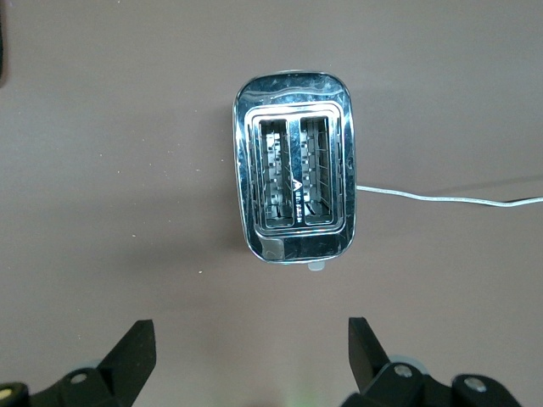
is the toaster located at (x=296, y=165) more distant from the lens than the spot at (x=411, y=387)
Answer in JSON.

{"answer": true}

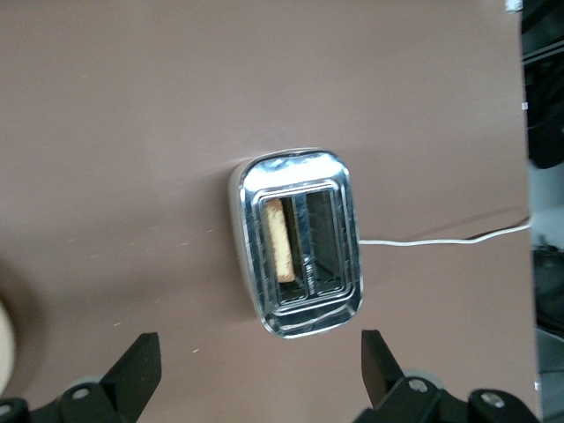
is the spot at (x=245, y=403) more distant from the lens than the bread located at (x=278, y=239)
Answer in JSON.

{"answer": true}

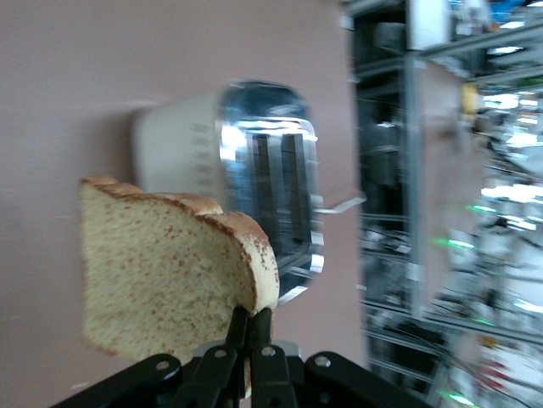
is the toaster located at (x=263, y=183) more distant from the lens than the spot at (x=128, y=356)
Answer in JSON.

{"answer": true}

